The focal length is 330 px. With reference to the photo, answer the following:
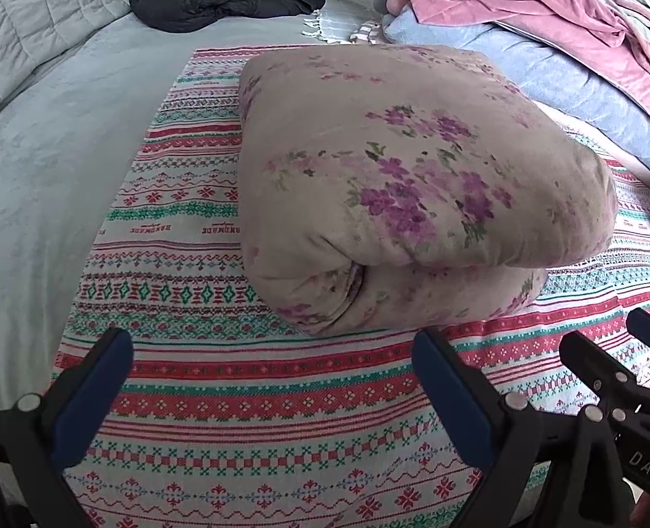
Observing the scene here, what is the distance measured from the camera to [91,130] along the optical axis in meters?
0.341

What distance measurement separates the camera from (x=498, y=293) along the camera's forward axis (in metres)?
0.215

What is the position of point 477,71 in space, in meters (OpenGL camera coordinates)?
(0.136, 0.158, -0.227)

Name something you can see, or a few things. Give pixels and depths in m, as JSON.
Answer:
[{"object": "thick beige floral quilt", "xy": [414, 179], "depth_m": 0.148}, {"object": "red-green-white patterned cloth", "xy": [241, 416], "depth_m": 0.186}]

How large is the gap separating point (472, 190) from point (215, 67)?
48.7 centimetres

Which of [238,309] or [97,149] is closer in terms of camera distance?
[238,309]

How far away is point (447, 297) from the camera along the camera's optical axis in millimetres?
208

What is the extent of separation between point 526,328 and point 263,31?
72.1cm

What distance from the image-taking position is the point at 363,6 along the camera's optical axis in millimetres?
803

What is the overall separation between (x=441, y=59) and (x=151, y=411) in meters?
0.347

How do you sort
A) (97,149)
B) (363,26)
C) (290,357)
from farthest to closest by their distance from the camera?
(363,26)
(97,149)
(290,357)

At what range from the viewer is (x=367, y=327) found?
8.38 inches

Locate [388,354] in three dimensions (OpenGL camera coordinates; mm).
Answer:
(45, -62, -221)

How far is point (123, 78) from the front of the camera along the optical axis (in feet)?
1.436

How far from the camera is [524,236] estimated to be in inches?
5.98

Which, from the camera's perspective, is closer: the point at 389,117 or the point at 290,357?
the point at 389,117

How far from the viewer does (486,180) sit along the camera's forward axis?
152 millimetres

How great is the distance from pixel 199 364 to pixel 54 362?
121 millimetres
